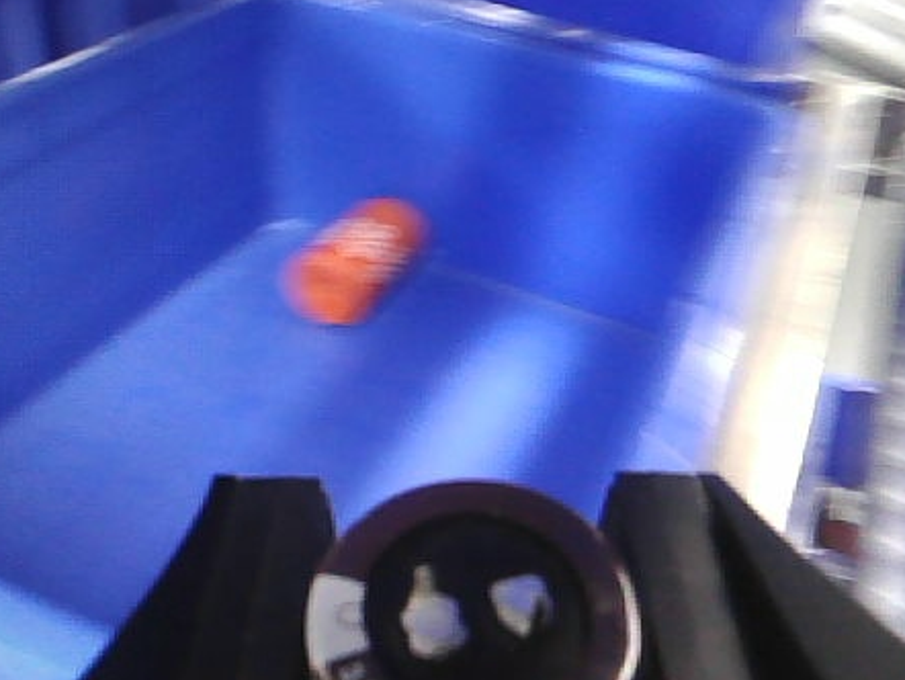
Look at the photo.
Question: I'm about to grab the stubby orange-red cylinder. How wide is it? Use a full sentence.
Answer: The breadth of the stubby orange-red cylinder is about 47 mm.

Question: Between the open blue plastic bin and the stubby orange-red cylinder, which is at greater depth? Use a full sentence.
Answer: Checking the open blue plastic bin against the stubby orange-red cylinder, the farther from the camera turns out to be the stubby orange-red cylinder.

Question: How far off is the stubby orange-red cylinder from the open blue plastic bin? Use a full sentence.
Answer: As the crow flies, the open blue plastic bin to the stubby orange-red cylinder is 149 mm.

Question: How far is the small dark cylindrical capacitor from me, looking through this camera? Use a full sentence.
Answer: The z-distance from the camera to the small dark cylindrical capacitor is 86 mm.

